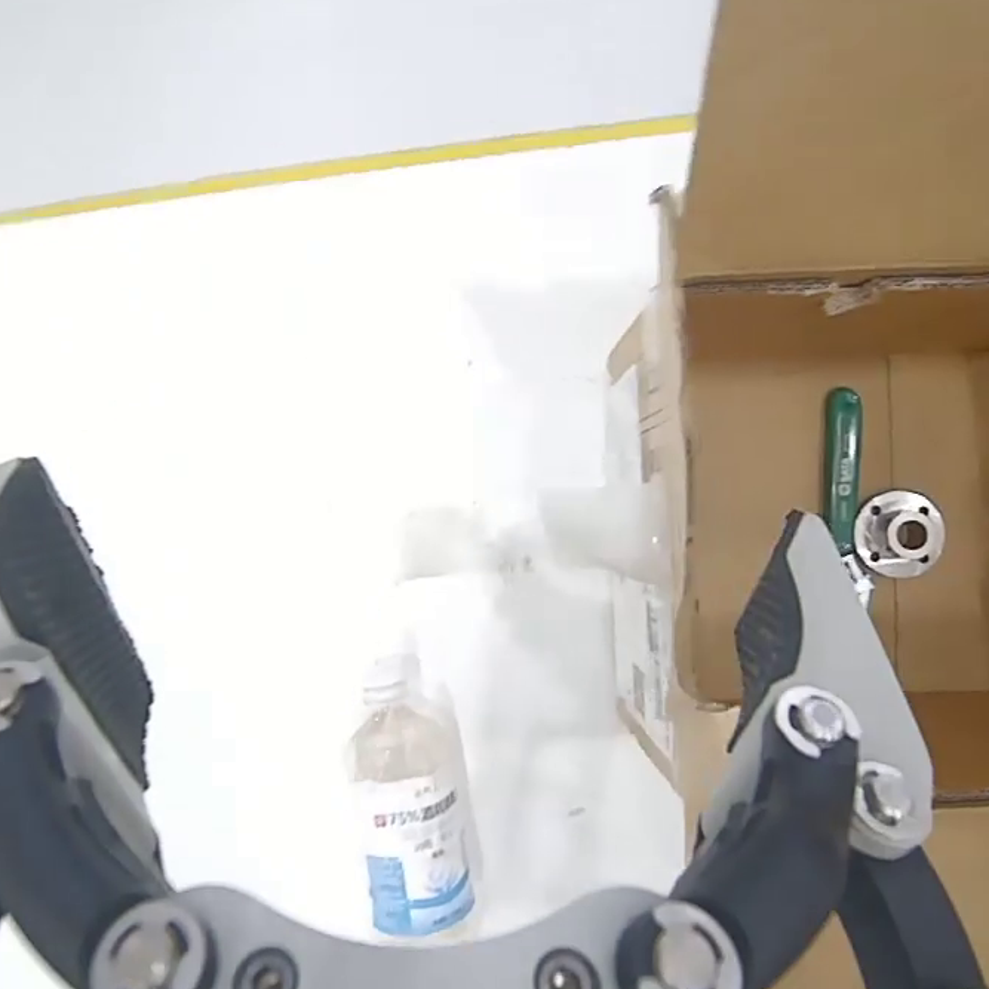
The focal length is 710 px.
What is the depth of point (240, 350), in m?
0.493
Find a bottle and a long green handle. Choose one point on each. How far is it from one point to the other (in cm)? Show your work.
Bottle: pixel (407, 756), depth ≈ 42.5 cm
Long green handle: pixel (841, 404), depth ≈ 44.2 cm
Difference in the image plane ≈ 34.8 cm
Depth difference = 44.2 - 42.5 = 1.7 cm
Total distance = √(difference in the image plane² + depth difference²) = √(34.8² + 1.7²) = 34.8 cm
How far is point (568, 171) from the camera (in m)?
0.481
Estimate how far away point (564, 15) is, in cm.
109.0
